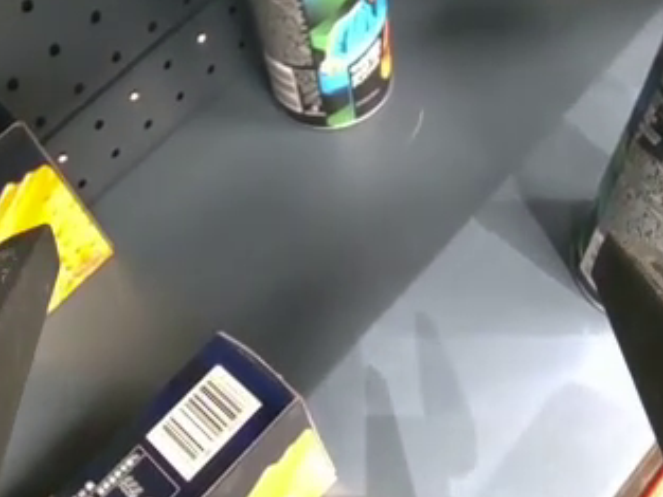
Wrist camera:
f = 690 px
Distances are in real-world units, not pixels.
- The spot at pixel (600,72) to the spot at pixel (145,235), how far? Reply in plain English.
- From the spot at pixel (600,72) to the spot at pixel (145,235) it is 26.7 cm.
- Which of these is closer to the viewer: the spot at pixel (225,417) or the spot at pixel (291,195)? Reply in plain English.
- Of the spot at pixel (225,417) and the spot at pixel (291,195), the shallower in depth is the spot at pixel (225,417).
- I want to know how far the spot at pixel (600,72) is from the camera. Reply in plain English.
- Relative to the camera, the spot at pixel (600,72) sits at a depth of 40.5 cm.
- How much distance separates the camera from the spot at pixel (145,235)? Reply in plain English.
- The distance from the camera to the spot at pixel (145,235) is 37.2 cm.
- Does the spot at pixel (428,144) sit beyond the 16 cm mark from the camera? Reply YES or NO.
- YES.
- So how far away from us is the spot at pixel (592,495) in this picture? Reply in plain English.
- The range from the camera to the spot at pixel (592,495) is 28.7 cm.
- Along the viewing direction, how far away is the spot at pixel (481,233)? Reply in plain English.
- As far as I can tell, the spot at pixel (481,233) is 35.6 cm from the camera.
